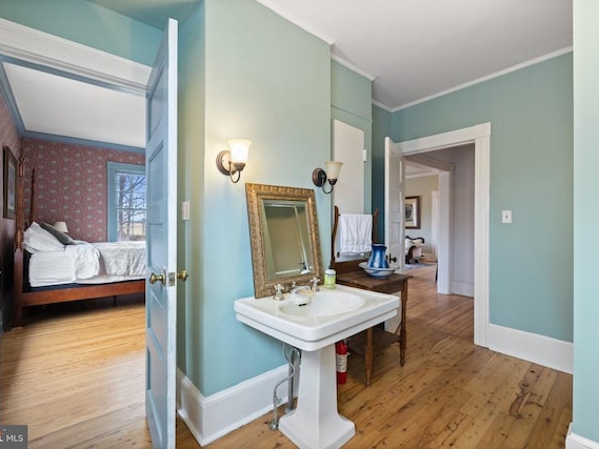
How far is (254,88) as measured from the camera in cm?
178

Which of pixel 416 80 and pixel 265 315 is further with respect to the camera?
pixel 416 80

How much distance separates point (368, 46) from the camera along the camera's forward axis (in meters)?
2.32

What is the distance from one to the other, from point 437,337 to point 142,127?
477 centimetres

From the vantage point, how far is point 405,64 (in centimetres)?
260

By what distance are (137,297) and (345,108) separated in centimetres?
407

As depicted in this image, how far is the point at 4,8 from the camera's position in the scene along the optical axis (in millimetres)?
1437

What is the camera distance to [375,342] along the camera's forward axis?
2350mm

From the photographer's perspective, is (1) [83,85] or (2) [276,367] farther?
(1) [83,85]

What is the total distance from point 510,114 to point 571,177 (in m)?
0.74

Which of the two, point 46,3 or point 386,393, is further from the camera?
point 386,393

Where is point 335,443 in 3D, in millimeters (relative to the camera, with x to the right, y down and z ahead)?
(180, 1121, 1522)

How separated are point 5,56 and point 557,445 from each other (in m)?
3.53

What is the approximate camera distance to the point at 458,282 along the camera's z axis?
4864 mm

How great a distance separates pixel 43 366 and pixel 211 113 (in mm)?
2483

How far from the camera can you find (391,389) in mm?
2109

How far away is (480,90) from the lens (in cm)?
290

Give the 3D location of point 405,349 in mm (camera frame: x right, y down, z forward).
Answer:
(952, 1127, 2692)

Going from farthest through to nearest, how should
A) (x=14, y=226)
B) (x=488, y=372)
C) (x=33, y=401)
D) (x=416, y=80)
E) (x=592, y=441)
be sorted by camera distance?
(x=14, y=226) → (x=416, y=80) → (x=488, y=372) → (x=33, y=401) → (x=592, y=441)

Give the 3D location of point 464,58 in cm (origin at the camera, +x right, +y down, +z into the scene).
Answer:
(138, -140, 252)

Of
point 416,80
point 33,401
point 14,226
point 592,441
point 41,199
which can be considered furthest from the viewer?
point 41,199

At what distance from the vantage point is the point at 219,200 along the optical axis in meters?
1.64

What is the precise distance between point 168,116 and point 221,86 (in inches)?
21.1
